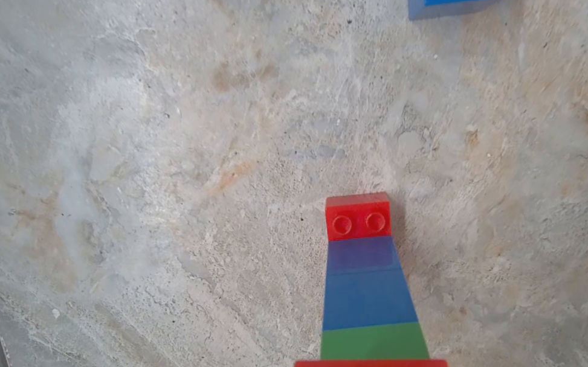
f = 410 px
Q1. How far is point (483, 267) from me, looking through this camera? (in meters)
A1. roughly 0.215 meters

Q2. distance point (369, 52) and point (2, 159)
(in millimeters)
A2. roughly 186 millimeters

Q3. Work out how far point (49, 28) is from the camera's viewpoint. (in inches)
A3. roughly 8.6 inches

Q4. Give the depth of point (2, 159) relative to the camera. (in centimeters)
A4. roughly 23.5 centimeters

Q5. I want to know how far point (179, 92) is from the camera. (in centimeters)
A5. roughly 21.6 centimeters

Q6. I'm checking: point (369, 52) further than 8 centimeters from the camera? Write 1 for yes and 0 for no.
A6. 1

